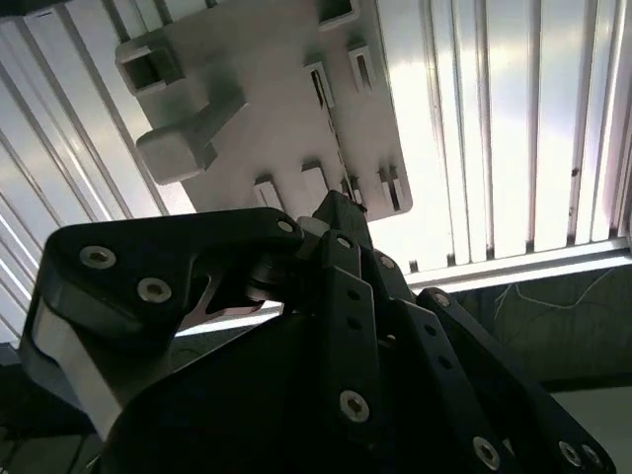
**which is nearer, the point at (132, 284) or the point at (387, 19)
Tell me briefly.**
The point at (132, 284), it seems.

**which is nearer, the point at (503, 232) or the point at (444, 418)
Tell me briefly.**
The point at (444, 418), it seems.

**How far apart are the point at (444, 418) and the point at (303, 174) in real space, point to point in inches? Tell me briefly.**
Estimated: 11.7 inches.

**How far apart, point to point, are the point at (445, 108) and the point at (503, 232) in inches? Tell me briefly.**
Roughly 5.8 inches.

